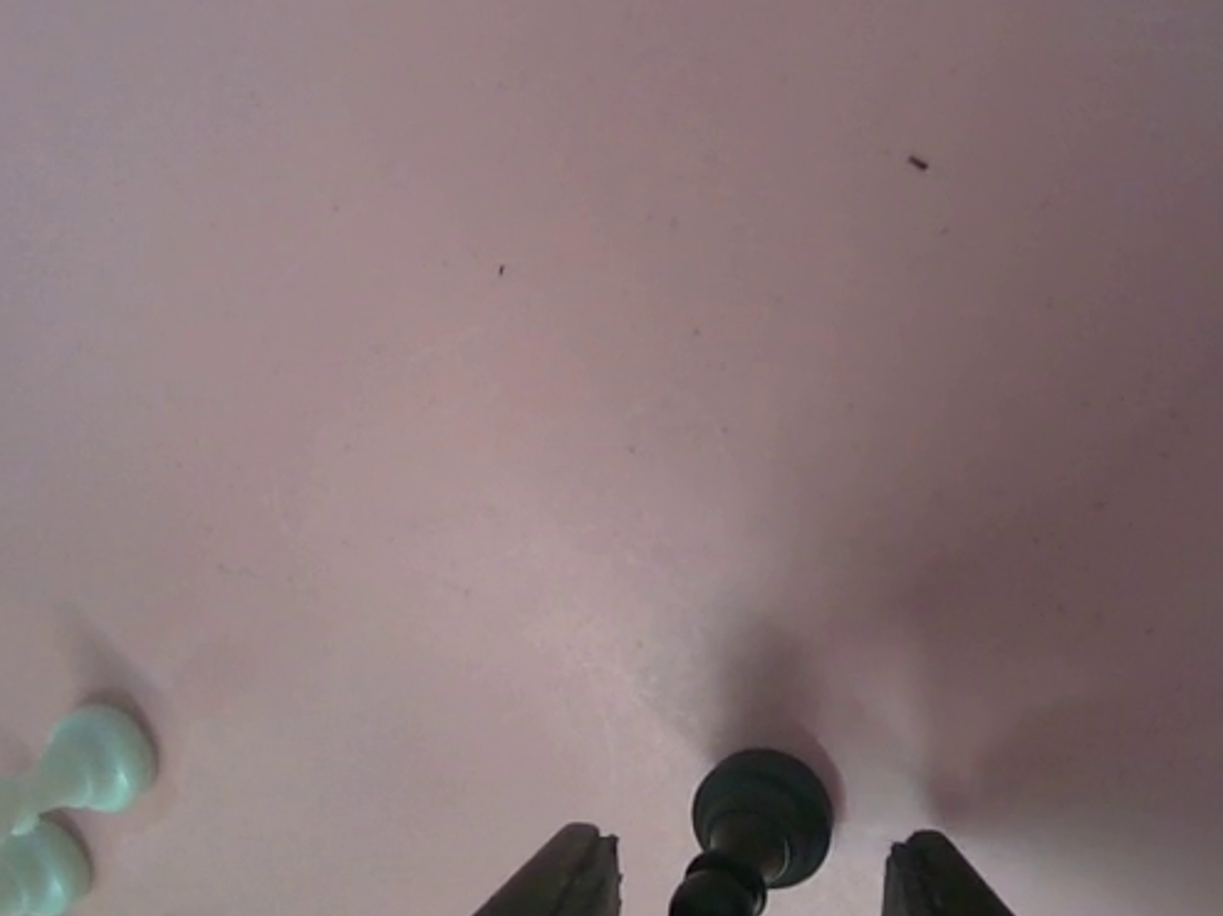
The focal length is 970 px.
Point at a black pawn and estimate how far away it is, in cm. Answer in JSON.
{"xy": [761, 810], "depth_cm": 10.3}
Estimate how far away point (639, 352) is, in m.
0.101
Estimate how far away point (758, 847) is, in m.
0.100
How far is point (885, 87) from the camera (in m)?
0.087
